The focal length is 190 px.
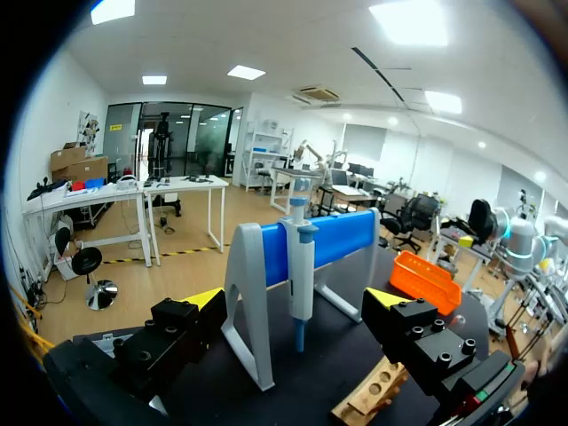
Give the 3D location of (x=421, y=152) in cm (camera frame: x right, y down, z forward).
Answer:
(346.5, -191.1, 401.5)

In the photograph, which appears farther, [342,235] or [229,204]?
[229,204]

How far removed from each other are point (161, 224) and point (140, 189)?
1.20m

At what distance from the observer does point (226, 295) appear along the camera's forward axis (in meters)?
0.25

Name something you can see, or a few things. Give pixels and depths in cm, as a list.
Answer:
- pipette (301, 276): 19.9 cm

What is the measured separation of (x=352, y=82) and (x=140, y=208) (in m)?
3.56

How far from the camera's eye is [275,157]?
15.638ft

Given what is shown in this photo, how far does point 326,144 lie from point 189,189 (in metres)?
5.28

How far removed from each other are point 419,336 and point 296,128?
5566 millimetres

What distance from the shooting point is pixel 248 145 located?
14.294 ft

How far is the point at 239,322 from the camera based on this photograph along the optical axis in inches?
14.00

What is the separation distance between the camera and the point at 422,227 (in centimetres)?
247.8

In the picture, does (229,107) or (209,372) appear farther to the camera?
(229,107)

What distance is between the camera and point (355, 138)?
549.1 cm

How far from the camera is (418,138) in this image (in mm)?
3979

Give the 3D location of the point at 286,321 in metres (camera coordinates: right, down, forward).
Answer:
(-0.017, 0.225, 0.387)

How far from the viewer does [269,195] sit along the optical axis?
4321mm

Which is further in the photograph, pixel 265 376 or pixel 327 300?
pixel 327 300
